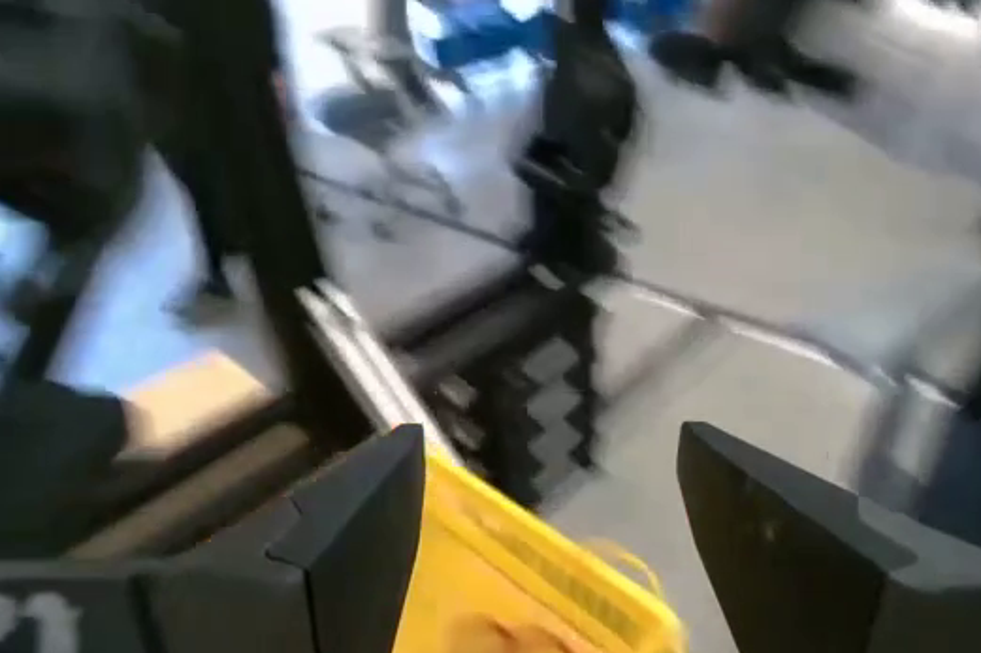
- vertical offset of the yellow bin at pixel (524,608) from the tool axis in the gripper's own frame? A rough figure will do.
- You'd move 14 cm down.
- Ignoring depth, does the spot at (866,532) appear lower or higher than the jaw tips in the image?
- The spot at (866,532) is lower in the image.
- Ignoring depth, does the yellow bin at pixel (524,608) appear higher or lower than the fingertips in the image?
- In the image, the yellow bin at pixel (524,608) appears lower than the fingertips.
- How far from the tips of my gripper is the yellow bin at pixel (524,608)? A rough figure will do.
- Close to 17 cm.
